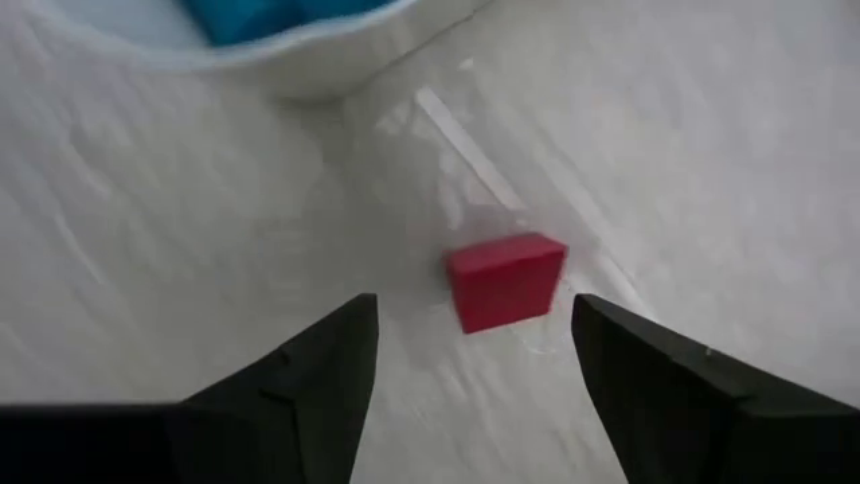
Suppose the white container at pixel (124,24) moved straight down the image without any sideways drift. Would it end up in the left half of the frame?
yes
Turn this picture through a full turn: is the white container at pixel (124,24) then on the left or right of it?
left
